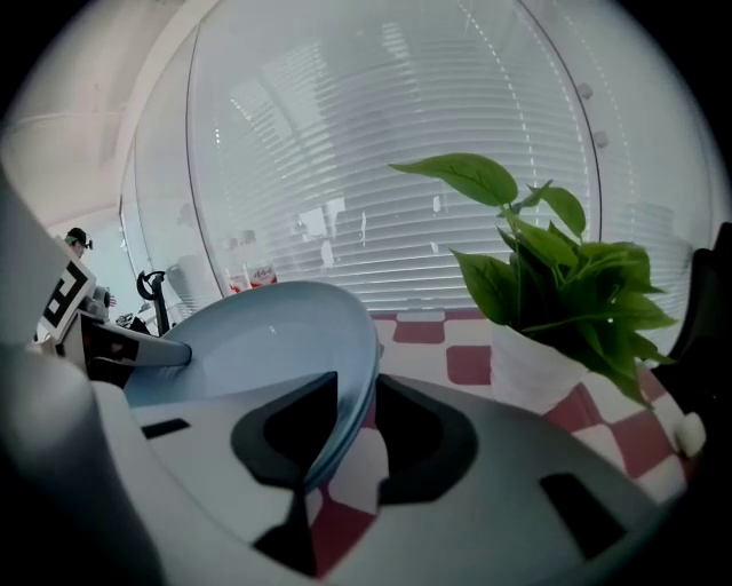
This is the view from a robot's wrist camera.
- The point at [297, 227] or the point at [321, 190], which one's closer?
- the point at [321, 190]
- closer one? the point at [214, 288] / the point at [456, 195]
- the point at [456, 195]
- The point at [224, 185] vs the point at [439, 292]: is the first one farther from the camera? Reply YES or NO.
- YES
- How much is the distance from the point at [205, 323] to the point at [214, 288]? A rough figure will do.
- 540 mm
- How far is the point at [224, 185] to the point at [439, 292]? A rough figure will do.
- 641 mm
